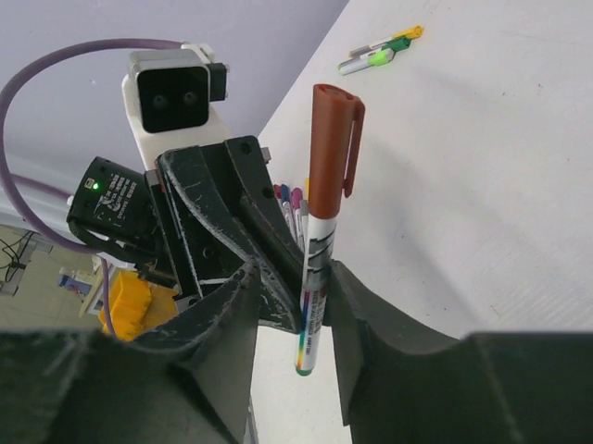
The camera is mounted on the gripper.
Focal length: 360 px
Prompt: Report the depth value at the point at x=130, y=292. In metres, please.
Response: The camera is 0.891 m from the point at x=130, y=292.

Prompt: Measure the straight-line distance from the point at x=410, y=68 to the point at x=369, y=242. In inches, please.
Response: Just about 8.5 in.

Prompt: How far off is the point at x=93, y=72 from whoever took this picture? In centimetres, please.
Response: Depth: 67.0 cm.

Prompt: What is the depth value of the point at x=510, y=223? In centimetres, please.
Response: Roughly 25.0 cm.

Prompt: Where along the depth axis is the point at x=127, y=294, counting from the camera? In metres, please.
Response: The camera is 0.884 m from the point at x=127, y=294.

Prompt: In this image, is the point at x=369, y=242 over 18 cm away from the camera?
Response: yes

